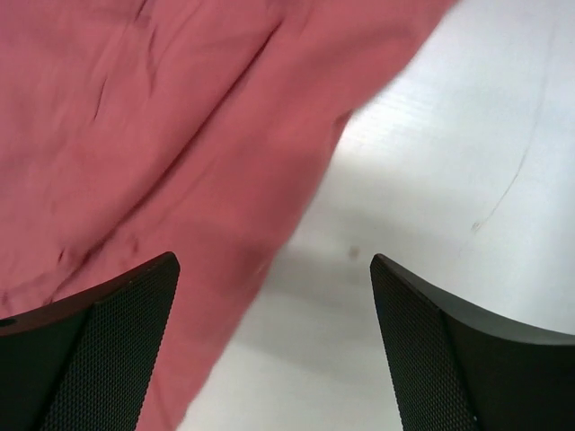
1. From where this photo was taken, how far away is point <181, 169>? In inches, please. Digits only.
8.8
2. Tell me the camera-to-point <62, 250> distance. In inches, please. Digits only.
9.7
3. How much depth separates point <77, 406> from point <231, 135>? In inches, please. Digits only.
5.3
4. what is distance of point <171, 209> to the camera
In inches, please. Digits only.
9.0
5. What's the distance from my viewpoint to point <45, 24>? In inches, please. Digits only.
8.5
